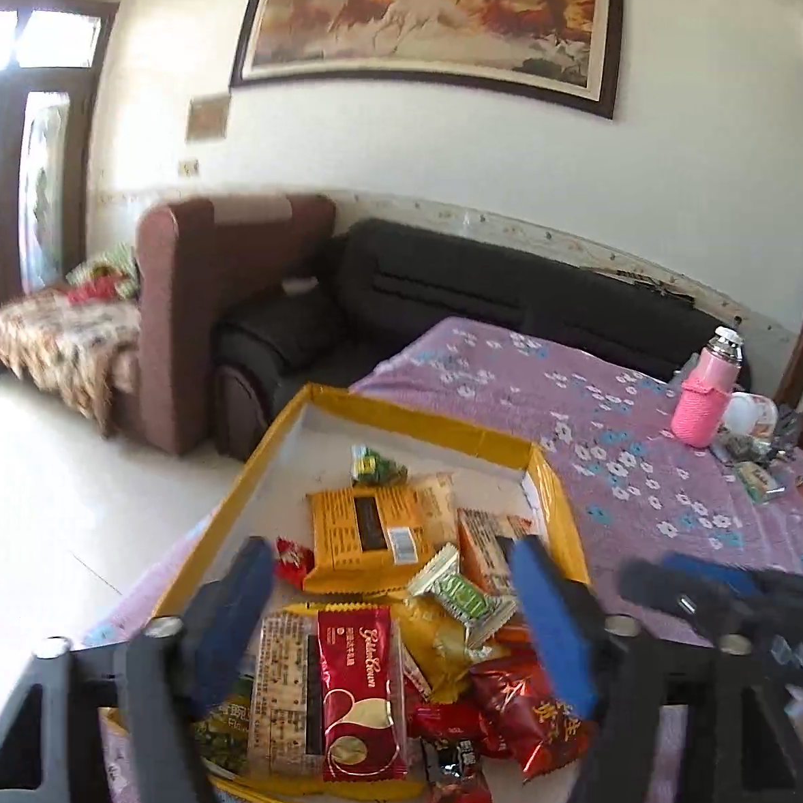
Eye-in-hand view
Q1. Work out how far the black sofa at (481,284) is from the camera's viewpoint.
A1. 152.0 centimeters

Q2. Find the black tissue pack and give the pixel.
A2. not in view

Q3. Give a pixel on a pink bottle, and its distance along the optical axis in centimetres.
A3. (703,400), 48.9 centimeters

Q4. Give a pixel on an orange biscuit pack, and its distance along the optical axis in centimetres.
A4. (369,529), 24.8 centimeters

